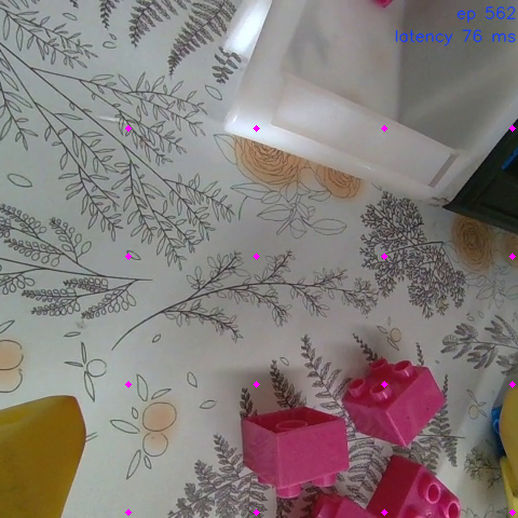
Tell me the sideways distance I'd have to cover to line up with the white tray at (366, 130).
right 33 mm
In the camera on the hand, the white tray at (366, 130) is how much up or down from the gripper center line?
up 44 mm
